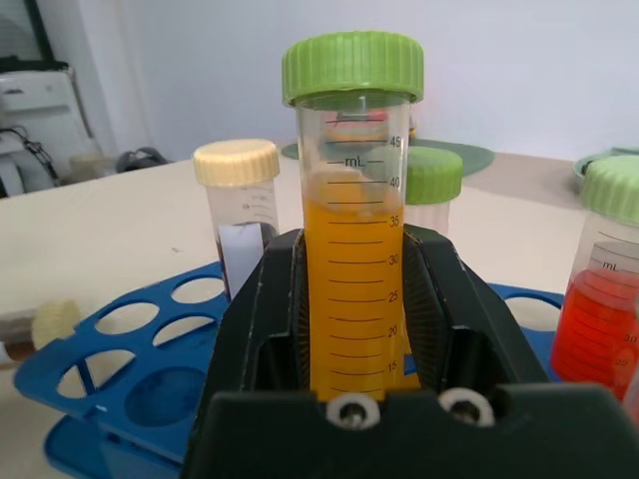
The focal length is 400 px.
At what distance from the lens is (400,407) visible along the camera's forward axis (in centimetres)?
5.4

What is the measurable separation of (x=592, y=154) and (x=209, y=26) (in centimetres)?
81.5

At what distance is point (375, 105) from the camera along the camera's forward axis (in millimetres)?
82

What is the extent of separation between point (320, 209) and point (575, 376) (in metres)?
0.119

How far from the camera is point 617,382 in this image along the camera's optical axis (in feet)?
0.425

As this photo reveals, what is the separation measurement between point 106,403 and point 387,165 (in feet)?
0.354

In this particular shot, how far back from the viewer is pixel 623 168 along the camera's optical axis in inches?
4.60

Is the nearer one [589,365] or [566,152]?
[589,365]

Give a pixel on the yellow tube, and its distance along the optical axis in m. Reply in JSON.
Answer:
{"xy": [348, 299], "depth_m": 0.094}

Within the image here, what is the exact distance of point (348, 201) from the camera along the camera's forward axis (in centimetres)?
8.7

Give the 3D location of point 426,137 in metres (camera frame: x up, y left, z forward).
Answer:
(0.171, -0.188, 0.658)

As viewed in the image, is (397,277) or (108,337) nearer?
(397,277)

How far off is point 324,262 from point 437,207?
0.126ft

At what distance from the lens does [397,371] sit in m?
0.104

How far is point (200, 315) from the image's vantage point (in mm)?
174

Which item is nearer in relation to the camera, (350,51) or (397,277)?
(350,51)

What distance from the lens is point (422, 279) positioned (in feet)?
0.257

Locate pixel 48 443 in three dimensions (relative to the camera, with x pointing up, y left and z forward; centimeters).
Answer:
(-8.4, 11.0, 16.0)
